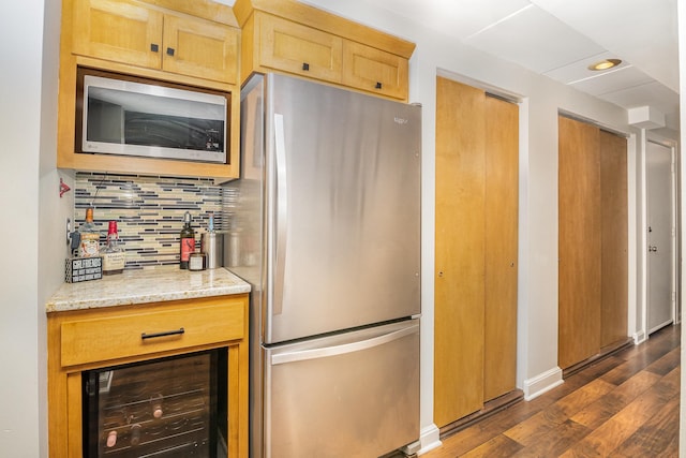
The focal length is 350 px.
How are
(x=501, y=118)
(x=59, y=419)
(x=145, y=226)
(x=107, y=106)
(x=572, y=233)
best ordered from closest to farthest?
(x=59, y=419) < (x=107, y=106) < (x=145, y=226) < (x=501, y=118) < (x=572, y=233)

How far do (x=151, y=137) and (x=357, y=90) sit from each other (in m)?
1.03

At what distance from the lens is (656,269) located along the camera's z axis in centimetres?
415

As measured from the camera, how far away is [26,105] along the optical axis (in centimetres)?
113

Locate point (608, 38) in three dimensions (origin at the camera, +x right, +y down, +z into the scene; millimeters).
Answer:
(1405, -1010, 1828)

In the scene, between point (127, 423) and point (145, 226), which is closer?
point (127, 423)

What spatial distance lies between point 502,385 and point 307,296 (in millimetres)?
1854

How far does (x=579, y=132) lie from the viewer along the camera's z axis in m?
3.12

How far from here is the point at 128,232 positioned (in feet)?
6.00

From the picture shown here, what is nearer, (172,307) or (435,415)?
(172,307)

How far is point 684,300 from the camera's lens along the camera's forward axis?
689 mm

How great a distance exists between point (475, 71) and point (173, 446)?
8.72ft

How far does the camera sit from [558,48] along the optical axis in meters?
2.34

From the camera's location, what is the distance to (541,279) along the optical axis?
8.96ft

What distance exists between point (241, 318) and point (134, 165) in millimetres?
833

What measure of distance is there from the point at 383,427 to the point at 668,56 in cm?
256

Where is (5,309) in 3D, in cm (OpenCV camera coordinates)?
(-108, 26, 110)

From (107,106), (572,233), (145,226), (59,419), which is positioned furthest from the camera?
(572,233)

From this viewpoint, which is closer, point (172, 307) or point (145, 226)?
point (172, 307)

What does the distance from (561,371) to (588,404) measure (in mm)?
373

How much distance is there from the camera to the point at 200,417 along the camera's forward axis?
1.52 meters

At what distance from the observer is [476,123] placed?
2.30m

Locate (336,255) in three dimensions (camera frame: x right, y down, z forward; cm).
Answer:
(-3, 12, 159)
